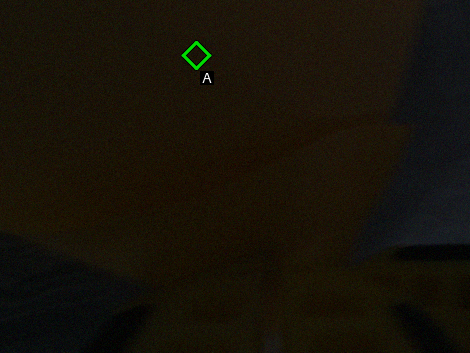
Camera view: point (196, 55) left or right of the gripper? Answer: Left.
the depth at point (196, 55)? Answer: 5.8 centimeters.
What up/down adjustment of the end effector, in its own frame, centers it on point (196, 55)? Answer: Up: 5.9 centimeters.
